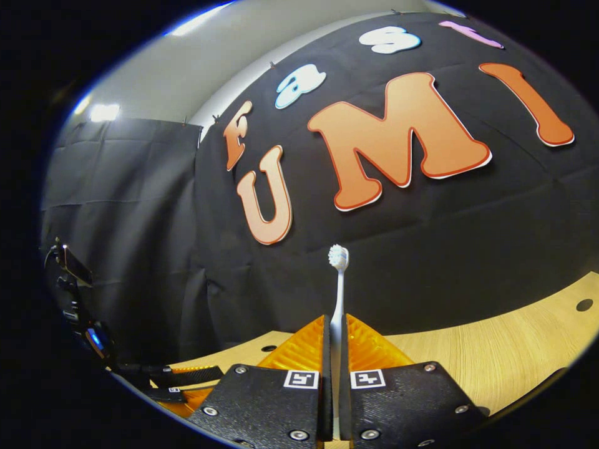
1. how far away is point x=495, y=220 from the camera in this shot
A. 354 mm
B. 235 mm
B
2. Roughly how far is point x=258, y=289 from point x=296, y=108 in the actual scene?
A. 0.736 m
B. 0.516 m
A
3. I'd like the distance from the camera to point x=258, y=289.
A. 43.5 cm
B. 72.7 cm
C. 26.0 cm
B
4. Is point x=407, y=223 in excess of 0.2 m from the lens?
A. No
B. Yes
B
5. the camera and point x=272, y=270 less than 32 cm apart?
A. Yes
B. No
B
